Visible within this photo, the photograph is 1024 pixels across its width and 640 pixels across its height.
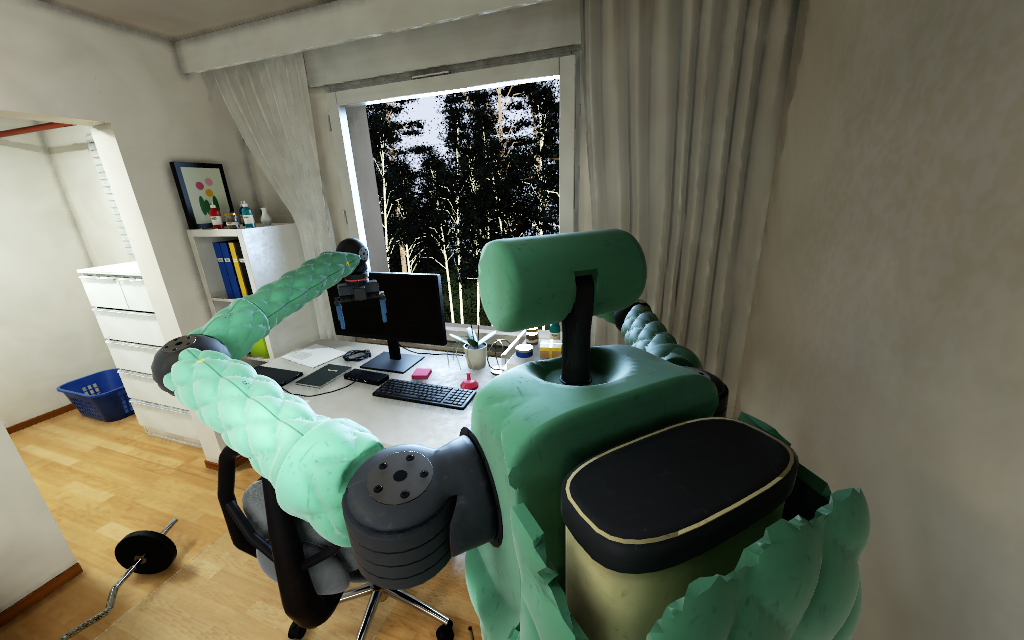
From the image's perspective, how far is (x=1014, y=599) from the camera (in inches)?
17.69

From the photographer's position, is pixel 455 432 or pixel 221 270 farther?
pixel 221 270

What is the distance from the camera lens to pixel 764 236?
4.994 feet

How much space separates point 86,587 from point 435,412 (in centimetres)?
180.3

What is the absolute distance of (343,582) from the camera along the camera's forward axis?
42.12 inches

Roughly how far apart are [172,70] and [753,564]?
2.961 meters

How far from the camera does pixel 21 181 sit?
2874 millimetres

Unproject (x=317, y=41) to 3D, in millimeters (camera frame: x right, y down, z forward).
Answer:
(-874, -1251, 1716)

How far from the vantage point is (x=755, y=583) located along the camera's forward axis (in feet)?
0.896

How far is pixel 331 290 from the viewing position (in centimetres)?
193.2

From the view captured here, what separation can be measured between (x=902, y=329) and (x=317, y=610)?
156.0cm

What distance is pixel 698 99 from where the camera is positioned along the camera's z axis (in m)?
1.430

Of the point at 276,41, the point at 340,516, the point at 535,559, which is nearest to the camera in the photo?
the point at 535,559

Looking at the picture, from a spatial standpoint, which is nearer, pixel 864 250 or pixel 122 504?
pixel 864 250

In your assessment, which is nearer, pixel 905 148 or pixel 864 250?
pixel 905 148

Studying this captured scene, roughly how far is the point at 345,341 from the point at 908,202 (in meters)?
2.380

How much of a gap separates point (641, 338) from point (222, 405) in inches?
32.26

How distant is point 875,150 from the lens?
2.624ft

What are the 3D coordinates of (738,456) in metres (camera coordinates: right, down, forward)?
(0.224, 0.135, 0.378)

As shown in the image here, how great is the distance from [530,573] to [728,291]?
5.223 ft

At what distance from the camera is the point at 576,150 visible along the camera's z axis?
5.688 feet

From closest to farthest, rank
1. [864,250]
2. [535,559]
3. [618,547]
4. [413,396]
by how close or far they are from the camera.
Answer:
[618,547] → [535,559] → [864,250] → [413,396]

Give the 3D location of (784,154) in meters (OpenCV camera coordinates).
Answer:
(0.969, -0.589, 1.359)
